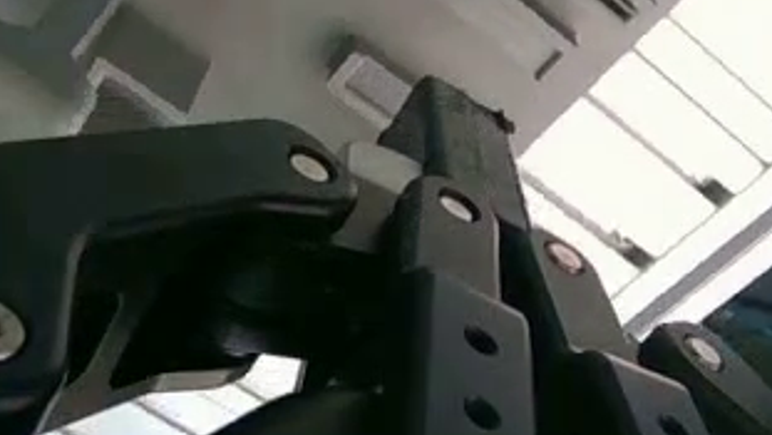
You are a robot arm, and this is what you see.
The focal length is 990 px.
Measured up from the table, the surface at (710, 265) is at 0.000 m.
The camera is 0.319 m above the table.
